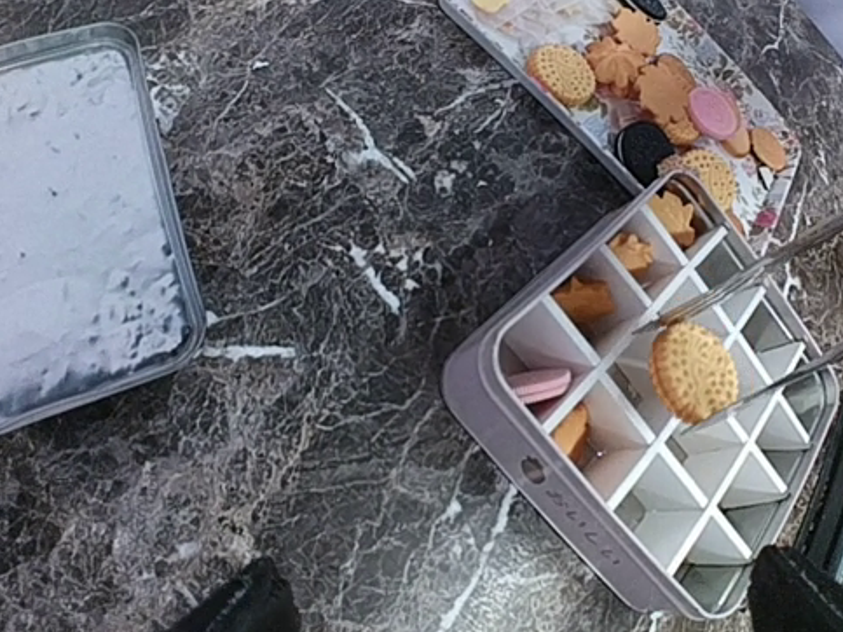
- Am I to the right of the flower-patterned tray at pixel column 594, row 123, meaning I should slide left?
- no
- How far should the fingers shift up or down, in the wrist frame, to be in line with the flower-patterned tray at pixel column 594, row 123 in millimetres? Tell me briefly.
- Move 22 mm up.
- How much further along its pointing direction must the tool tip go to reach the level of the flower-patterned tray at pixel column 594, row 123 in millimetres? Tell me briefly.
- 332 mm.
